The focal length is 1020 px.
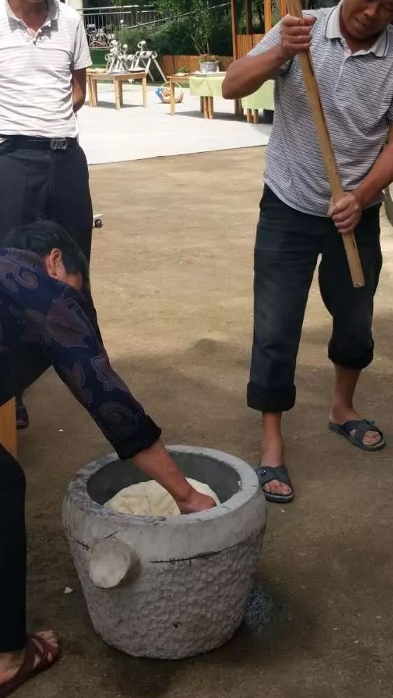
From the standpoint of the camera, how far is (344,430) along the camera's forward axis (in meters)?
4.09

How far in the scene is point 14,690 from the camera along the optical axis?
2587 millimetres

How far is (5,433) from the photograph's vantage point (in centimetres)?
356

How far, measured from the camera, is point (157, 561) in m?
2.46

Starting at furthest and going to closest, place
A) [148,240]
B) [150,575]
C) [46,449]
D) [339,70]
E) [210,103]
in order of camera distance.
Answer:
[210,103] → [148,240] → [46,449] → [339,70] → [150,575]

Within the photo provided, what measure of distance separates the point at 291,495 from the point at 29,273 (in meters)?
1.62

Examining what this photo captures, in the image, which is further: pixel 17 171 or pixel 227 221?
pixel 227 221

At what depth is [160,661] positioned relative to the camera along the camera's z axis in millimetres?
2719

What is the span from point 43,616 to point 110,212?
5.94 meters

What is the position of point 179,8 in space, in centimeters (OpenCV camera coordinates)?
(-39, -781, 2289)

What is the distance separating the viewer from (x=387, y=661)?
2707 mm

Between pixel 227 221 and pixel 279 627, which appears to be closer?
pixel 279 627

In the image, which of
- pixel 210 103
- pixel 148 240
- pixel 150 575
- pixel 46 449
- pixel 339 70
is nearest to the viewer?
pixel 150 575

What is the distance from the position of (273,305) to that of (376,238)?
45 cm

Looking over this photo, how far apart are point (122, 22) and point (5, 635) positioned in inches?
1036

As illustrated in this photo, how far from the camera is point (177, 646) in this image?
8.73 ft

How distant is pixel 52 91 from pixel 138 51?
65.9 feet

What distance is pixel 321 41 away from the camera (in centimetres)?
323

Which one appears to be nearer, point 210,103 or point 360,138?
point 360,138

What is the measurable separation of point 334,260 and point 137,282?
9.64 ft

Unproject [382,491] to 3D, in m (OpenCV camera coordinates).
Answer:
(0.65, 0.50, 3.65)

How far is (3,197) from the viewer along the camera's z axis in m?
3.74

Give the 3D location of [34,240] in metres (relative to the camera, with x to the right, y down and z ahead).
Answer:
(-0.38, -0.25, 2.36)
